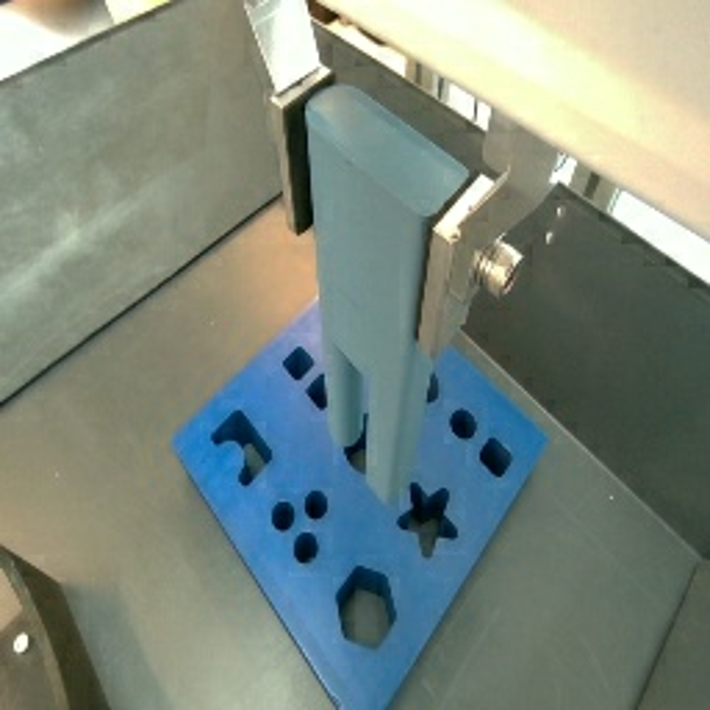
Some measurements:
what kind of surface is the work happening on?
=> It's a plain grayish flat surface with dark upright panels around it.
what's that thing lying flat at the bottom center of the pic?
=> It's a blue board with cutouts in various shapes, including a star and a hexagon.
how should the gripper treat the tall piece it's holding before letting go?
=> Keep it upright, align its prongs, lower slowly.
From the point at (x=184, y=439), how far is the dark blue board at (x=353, y=520)? Round it.
=> ~15 centimeters
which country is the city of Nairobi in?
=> Nairobi is in Kenya.
